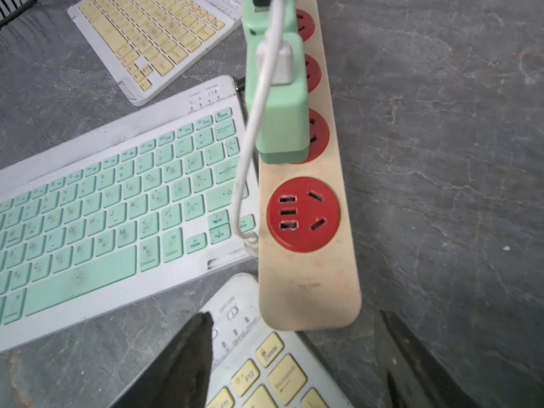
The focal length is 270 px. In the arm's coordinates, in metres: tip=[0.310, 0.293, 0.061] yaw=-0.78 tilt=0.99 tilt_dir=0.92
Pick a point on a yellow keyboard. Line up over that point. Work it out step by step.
Yellow keyboard: pixel (267, 373)
Spot straight below the gripper: (303, 326)
Gap right in the image: about -0.023 m
Gap up in the image: about -0.018 m
Image right, in the arm's axes = (cos(yaw), sin(yaw)) = (cos(-0.78), sin(-0.78)) = (0.711, -0.703)
Image up, in the arm's axes = (-sin(yaw), cos(yaw)) = (0.703, 0.711)
Move = gap right * image right + gap up * image up = -0.023 * (0.711, -0.703) + (-0.018) * (0.703, 0.711) = (-0.029, 0.003) m
New position = tip + move = (0.310, 0.293) + (-0.029, 0.003) = (0.281, 0.296) m
Length of the move = sqrt((-0.029)^2 + 0.003^2) = 0.029 m
Lined up to begin with (within 0.02 m)? 0.029 >= 0.02, so no
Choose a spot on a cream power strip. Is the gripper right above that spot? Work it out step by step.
Cream power strip: pixel (310, 293)
Spot straight below the gripper: (303, 326)
Gap right in the image: about 0.003 m
Gap up in the image: about 0.011 m
Image right, in the arm's axes = (cos(yaw), sin(yaw)) = (cos(-0.78), sin(-0.78)) = (0.711, -0.703)
Image up, in the arm's axes = (-sin(yaw), cos(yaw)) = (0.703, 0.711)
Move = gap right * image right + gap up * image up = 0.003 * (0.711, -0.703) + 0.011 * (0.703, 0.711) = (0.010, 0.006) m
New position = tip + move = (0.310, 0.293) + (0.010, 0.006) = (0.320, 0.299) m
Length of the move = sqrt(0.010^2 + 0.006^2) = 0.012 m
Lined up (within 0.02 m)? 0.012 < 0.02, so yes
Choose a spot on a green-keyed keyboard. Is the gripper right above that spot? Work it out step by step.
Green-keyed keyboard: pixel (132, 212)
Spot straight below the gripper: (303, 326)
Gap right in the image: about -0.128 m
Gap up in the image: about 0.067 m
Image right, in the arm's axes = (cos(yaw), sin(yaw)) = (cos(-0.78), sin(-0.78)) = (0.711, -0.703)
Image up, in the arm's axes = (-sin(yaw), cos(yaw)) = (0.703, 0.711)
Move = gap right * image right + gap up * image up = -0.128 * (0.711, -0.703) + 0.067 * (0.703, 0.711) = (-0.044, 0.138) m
New position = tip + move = (0.310, 0.293) + (-0.044, 0.138) = (0.266, 0.431) m
Length of the move = sqrt((-0.044)^2 + 0.138^2) = 0.145 m
Lined up (within 0.02 m)? 0.145 >= 0.02, so no
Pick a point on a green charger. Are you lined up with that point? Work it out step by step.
Green charger: pixel (283, 131)
Spot straight below the gripper: (303, 326)
Gap right in the image: about -0.004 m
Gap up in the image: about 0.072 m
Image right, in the arm's axes = (cos(yaw), sin(yaw)) = (cos(-0.78), sin(-0.78)) = (0.711, -0.703)
Image up, in the arm's axes = (-sin(yaw), cos(yaw)) = (0.703, 0.711)
Move = gap right * image right + gap up * image up = -0.004 * (0.711, -0.703) + 0.072 * (0.703, 0.711) = (0.048, 0.054) m
New position = tip + move = (0.310, 0.293) + (0.048, 0.054) = (0.358, 0.347) m
Length of the move = sqrt(0.048^2 + 0.054^2) = 0.072 m
Lined up (within 0.02 m)? 0.072 >= 0.02, so no
